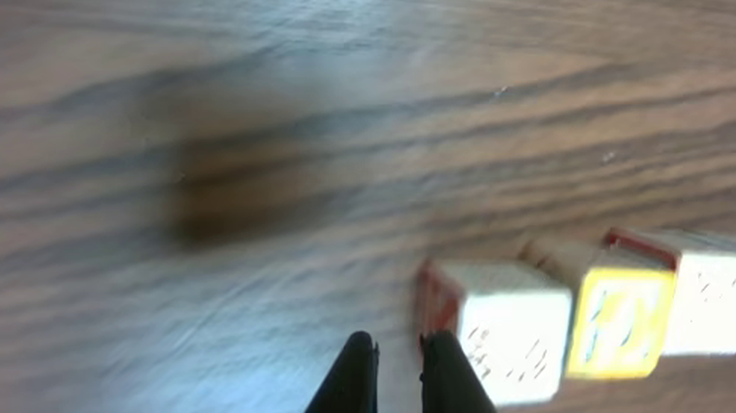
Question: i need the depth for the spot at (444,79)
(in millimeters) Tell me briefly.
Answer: Looking through the camera, the spot at (444,79) is about 136 millimeters away.

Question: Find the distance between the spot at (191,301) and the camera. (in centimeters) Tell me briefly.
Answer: From where the picture was taken, the spot at (191,301) is about 13.3 centimeters away.

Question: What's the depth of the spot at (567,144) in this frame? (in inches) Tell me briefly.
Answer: The spot at (567,144) is at a depth of 5.8 inches.

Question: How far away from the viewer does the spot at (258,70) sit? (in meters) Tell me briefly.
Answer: The spot at (258,70) has a depth from the camera of 0.125 meters.

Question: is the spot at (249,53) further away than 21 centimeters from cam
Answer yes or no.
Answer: No

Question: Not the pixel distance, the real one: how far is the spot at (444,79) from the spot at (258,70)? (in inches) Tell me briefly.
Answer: The spot at (444,79) and the spot at (258,70) are 2.0 inches apart.

